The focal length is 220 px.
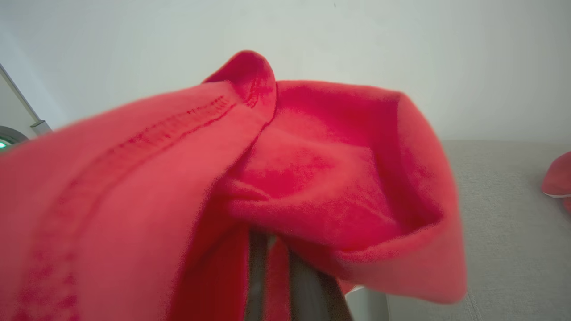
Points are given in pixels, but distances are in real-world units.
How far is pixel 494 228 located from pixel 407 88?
0.373 meters

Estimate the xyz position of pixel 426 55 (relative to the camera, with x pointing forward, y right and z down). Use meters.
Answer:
(0.475, 0.313, -0.276)

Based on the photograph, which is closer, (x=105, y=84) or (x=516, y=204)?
(x=516, y=204)

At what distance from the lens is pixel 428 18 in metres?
0.435

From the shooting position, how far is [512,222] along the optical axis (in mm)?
283

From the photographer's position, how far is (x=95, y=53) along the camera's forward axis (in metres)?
0.606

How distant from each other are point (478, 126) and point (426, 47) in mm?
254

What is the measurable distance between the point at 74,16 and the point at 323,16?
671 mm

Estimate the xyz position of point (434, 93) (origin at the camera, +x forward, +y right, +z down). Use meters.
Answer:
(0.519, 0.360, -0.206)

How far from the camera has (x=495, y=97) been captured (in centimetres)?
49.7

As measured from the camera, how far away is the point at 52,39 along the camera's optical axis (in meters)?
0.597

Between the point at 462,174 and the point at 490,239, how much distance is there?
0.132 m

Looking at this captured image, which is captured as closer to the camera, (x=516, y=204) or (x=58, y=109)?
(x=516, y=204)

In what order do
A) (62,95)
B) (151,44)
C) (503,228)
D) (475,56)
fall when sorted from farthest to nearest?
(62,95) > (151,44) > (475,56) > (503,228)

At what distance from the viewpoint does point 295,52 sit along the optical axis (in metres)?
0.522

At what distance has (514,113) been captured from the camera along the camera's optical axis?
50.6 cm

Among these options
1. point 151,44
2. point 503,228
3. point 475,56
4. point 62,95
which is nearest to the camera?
point 503,228

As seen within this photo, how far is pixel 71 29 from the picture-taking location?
57.3cm

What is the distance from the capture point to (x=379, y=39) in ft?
1.562

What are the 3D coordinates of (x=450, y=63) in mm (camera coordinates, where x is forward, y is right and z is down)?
(475, 370, -259)

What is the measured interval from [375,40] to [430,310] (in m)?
0.521

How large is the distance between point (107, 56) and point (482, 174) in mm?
952

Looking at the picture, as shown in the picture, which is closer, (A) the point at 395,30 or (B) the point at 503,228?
(B) the point at 503,228
